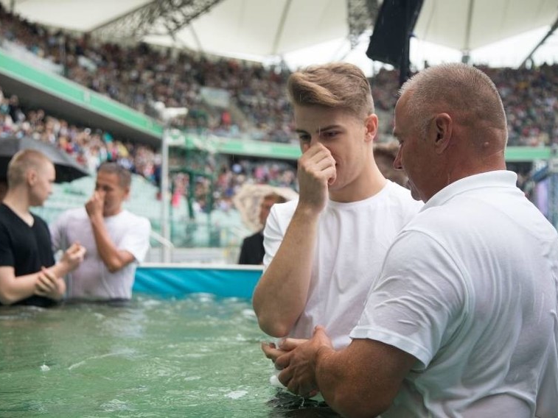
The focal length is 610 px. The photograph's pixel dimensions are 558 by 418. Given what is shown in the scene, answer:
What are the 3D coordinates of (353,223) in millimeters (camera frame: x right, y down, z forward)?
(235, 45, 1916)

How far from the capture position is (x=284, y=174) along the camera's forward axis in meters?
29.0

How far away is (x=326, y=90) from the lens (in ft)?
5.91

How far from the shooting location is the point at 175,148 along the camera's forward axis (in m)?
20.6

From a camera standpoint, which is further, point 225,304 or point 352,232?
point 225,304

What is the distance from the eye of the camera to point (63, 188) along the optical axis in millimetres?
15026

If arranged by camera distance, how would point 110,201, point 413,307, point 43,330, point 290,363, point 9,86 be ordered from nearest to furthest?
point 413,307, point 290,363, point 43,330, point 110,201, point 9,86

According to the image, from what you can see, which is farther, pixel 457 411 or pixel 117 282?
pixel 117 282

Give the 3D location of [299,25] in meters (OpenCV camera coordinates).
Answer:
(1.11, -9.90, 32.62)

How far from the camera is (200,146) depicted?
66.5ft

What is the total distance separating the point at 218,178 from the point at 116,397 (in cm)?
2206

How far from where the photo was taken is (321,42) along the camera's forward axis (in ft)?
112

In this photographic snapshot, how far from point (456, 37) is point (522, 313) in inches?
988

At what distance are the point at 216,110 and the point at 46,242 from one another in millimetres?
26681

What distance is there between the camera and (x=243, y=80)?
32.5 metres

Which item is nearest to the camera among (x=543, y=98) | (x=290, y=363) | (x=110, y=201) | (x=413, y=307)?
(x=413, y=307)

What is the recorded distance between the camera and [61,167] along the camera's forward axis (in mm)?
6147

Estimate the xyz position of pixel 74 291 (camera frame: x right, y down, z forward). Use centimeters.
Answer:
(-161, 66, 476)

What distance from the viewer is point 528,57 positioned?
2339 centimetres

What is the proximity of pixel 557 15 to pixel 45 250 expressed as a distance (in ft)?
47.7

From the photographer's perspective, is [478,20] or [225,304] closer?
[225,304]

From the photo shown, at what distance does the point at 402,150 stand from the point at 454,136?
13 centimetres

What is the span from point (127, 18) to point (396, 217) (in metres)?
27.8
